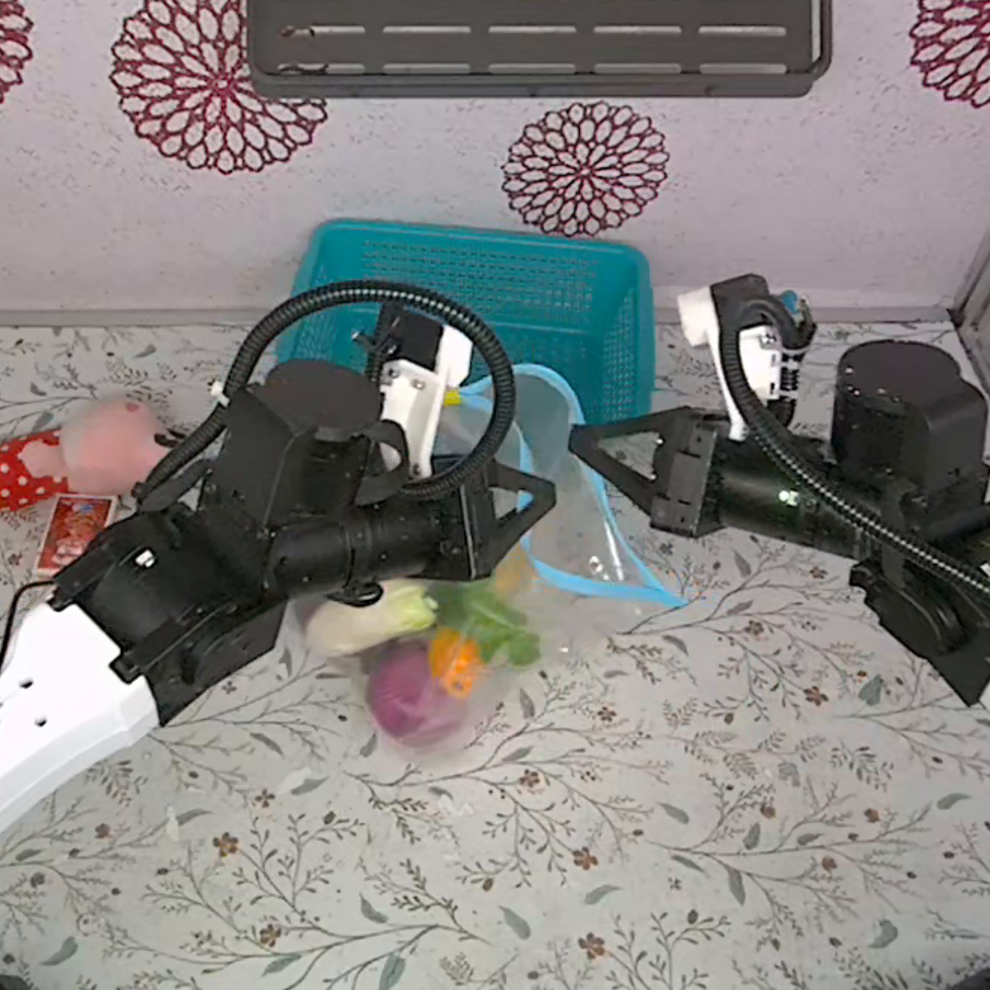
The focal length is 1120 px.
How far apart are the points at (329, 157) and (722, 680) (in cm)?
62.2
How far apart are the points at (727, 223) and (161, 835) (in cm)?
82.4
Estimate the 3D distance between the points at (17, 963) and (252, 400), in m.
0.553
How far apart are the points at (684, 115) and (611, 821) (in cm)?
66.3
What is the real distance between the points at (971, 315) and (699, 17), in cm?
53.8
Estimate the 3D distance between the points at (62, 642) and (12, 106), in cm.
74.6
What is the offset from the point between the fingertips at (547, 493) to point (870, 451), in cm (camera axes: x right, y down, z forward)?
14.4, -2.8, -11.5
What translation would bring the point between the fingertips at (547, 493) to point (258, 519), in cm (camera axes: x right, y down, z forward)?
-15.3, 0.2, -16.2
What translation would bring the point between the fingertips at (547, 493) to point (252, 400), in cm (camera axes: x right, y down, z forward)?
-15.5, -5.2, -17.0
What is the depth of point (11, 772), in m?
0.451
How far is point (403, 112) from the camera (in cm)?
109.3
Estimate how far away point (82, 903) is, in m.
0.847
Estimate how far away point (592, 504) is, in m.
0.693
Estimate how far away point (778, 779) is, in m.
0.907
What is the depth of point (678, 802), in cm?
89.8
